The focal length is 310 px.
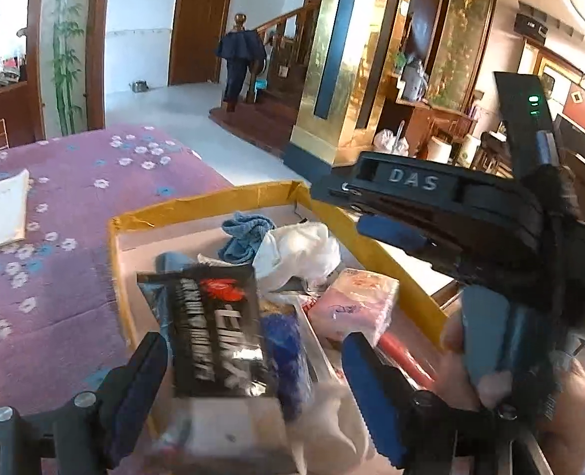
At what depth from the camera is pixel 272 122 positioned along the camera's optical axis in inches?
106.62

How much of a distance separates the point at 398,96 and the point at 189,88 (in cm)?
330.6

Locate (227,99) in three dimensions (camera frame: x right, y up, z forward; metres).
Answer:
(-0.644, 1.458, 2.951)

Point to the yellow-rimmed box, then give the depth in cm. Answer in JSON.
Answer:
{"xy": [201, 206], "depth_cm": 31.6}

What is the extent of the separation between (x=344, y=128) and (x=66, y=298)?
6.466 ft

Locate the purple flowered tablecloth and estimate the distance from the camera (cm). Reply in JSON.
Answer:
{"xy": [56, 199], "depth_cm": 32.9}

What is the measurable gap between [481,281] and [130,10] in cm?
465.5

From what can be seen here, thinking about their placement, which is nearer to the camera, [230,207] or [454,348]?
[454,348]

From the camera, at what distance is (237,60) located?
8.555 ft

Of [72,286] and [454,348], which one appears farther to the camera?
[72,286]

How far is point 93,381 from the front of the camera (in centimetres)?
17.2

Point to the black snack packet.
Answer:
(219, 328)

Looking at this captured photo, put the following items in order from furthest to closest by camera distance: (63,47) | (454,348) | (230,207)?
(63,47) > (230,207) > (454,348)

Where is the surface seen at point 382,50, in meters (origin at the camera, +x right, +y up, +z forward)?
(0.637, 1.247, 1.719)

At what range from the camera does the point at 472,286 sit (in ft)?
0.393

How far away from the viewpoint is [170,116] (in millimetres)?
2888

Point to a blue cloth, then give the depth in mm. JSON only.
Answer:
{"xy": [246, 231], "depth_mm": 285}

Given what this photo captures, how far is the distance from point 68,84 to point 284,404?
4.371 ft

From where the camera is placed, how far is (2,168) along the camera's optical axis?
0.346 metres

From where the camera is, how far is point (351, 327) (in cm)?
21.0

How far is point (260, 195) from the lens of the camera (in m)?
0.352
